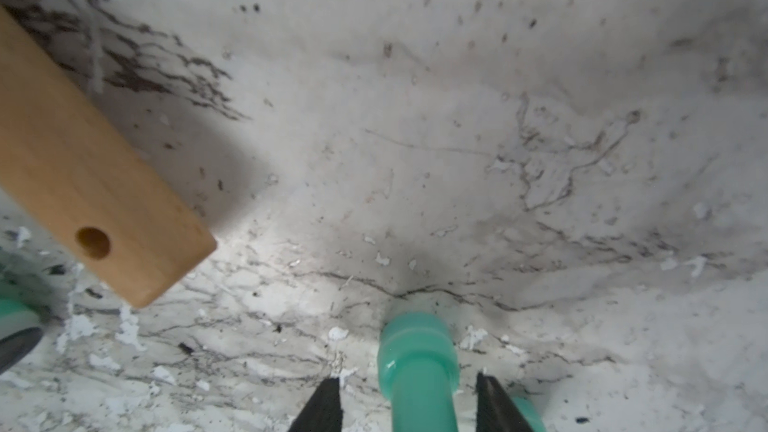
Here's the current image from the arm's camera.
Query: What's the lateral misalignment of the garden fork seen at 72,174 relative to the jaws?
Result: The side offset from the fingertips to the garden fork seen at 72,174 works out to 6.6 centimeters left.
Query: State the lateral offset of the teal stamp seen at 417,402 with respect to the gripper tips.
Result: The off-center distance of the teal stamp seen at 417,402 from the gripper centerline is 0.4 centimeters right.
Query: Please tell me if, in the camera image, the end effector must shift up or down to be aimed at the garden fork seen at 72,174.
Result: From the wrist cam's viewpoint, getting the tool on the garden fork seen at 72,174 means going up.
